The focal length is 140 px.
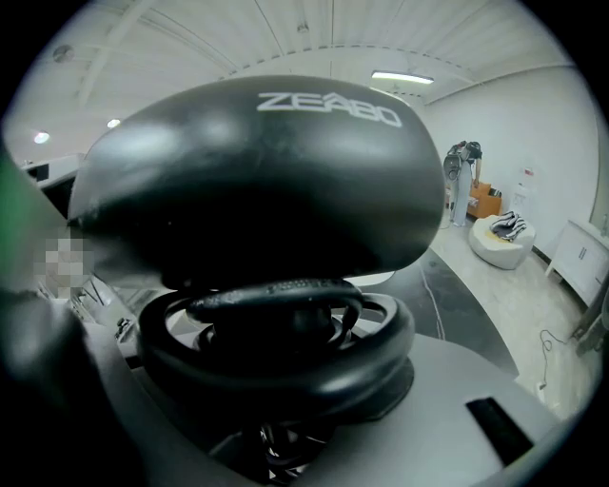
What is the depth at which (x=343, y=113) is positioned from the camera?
0.087m
